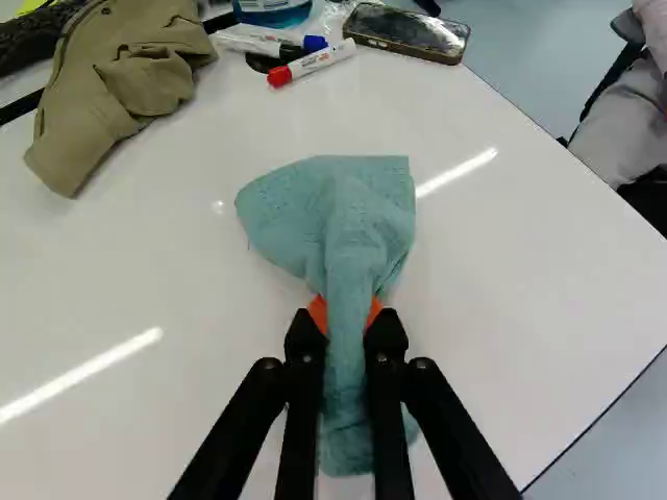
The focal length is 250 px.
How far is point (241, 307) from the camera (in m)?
0.21
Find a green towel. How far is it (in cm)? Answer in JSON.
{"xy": [329, 218], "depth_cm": 15.7}
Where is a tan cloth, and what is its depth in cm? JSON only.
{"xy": [105, 80], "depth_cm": 25.7}
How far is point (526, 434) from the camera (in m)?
0.17
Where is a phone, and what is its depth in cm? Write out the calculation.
Location: (378, 26)
Endpoints: (347, 19), (466, 46)
Apparent size = √((466 - 347)² + (46 - 19)²) = 122 px
Physical size ≈ 16.2 cm
Depth = focal length · physical size / apparent size = 250 · 16.2 / 122 = 33.2 cm
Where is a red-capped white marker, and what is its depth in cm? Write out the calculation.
Location: (281, 75)
Endpoints: (268, 81), (355, 44)
Apparent size = √((355 - 268)² + (81 - 44)²) = 95 px
Physical size ≈ 12.1 cm
Depth = focal length · physical size / apparent size = 250 · 12.1 / 95 = 31.8 cm
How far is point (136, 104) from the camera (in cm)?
26.6
